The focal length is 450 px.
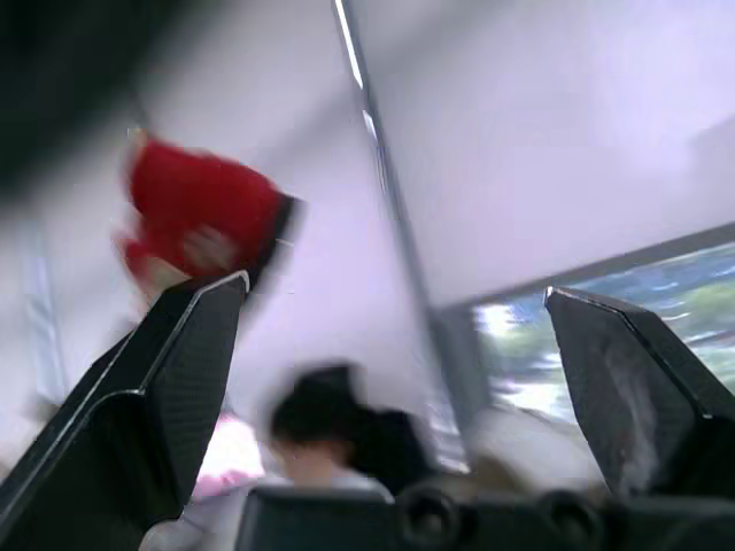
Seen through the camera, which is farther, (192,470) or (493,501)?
(192,470)

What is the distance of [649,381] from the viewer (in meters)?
0.069

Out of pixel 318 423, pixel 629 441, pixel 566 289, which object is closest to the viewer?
pixel 629 441

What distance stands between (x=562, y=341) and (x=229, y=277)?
75 mm

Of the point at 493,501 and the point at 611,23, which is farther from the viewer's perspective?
the point at 611,23

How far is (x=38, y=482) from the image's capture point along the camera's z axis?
2.05 inches

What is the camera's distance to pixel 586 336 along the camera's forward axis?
0.292ft

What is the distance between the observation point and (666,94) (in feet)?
2.770

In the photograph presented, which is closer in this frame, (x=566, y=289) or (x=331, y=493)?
(x=331, y=493)

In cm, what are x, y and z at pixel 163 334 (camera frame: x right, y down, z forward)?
(-3.2, 0.9, 7.0)

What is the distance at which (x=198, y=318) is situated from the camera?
0.078m

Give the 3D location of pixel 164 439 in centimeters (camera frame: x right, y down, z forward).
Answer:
(-3.0, 2.4, 6.6)

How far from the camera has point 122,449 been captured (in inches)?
2.47

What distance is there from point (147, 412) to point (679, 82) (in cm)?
106.4

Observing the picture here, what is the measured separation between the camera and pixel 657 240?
2.856 ft

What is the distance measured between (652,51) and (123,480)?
1091 millimetres

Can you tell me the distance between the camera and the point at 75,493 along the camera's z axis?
2.21 inches

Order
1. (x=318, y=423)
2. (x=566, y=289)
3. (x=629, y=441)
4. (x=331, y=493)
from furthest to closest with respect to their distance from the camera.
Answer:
(x=318, y=423) > (x=566, y=289) > (x=629, y=441) > (x=331, y=493)

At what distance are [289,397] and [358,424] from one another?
14.7 centimetres

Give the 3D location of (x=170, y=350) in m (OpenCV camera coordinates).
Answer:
(-0.030, 0.011, 0.068)

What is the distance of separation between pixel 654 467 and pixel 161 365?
0.076m

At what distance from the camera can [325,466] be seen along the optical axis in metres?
0.862
